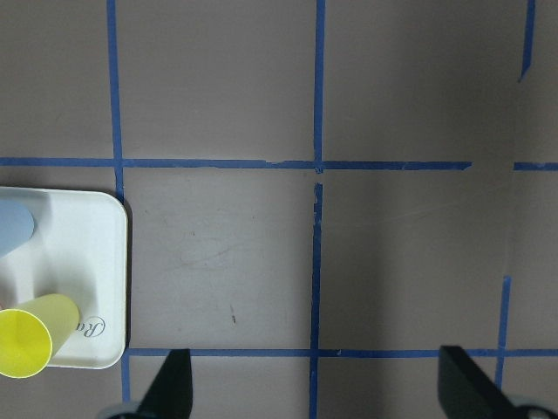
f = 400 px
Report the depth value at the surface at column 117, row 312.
0.504 m
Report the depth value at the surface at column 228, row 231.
0.493 m
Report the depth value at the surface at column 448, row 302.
0.510 m
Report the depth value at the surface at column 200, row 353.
0.515 m
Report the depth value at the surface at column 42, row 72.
0.465 m
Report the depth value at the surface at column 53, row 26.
0.458 m
